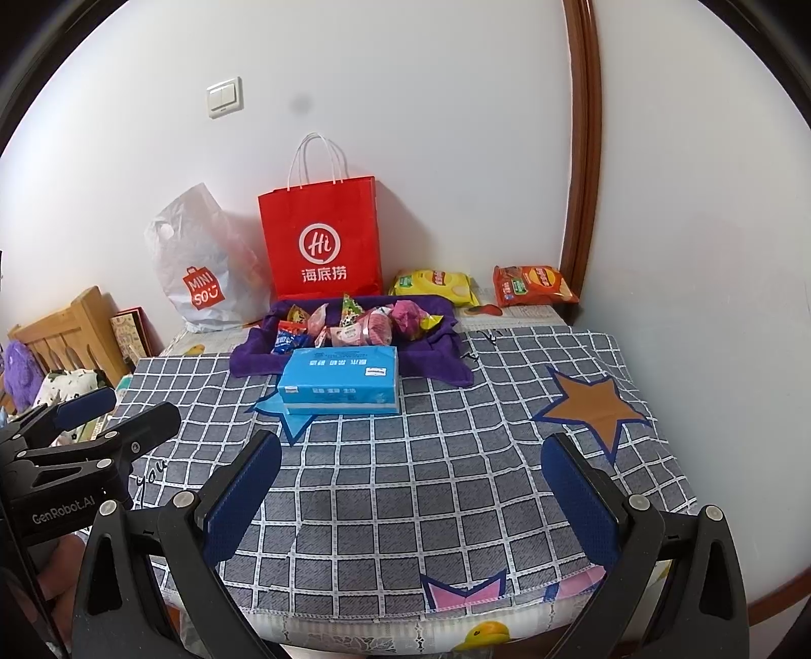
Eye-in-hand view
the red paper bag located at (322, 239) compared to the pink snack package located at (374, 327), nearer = the pink snack package
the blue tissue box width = 9.2 centimetres
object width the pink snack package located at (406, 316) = 6.8 centimetres
